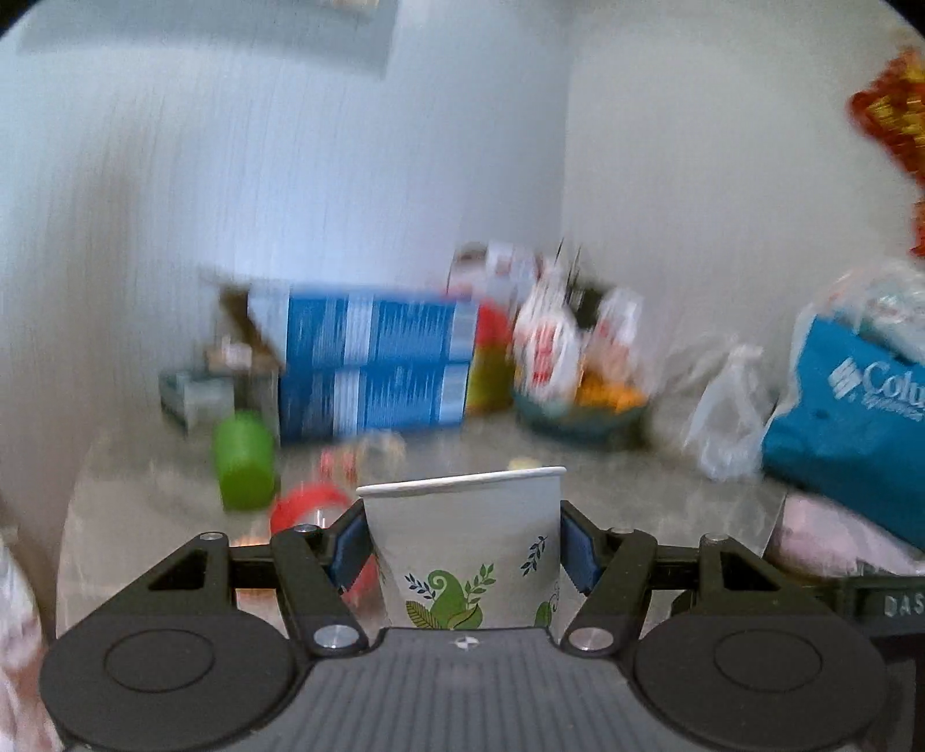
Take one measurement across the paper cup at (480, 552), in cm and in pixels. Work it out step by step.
Actual span ≈ 5.5 cm
Opposite edges: (378, 562), (559, 545)
Span in the image = √((559 - 378)² + (562 - 545)²) = 182 px
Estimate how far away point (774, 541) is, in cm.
48.2
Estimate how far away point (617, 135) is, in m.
0.955
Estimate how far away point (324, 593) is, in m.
0.073
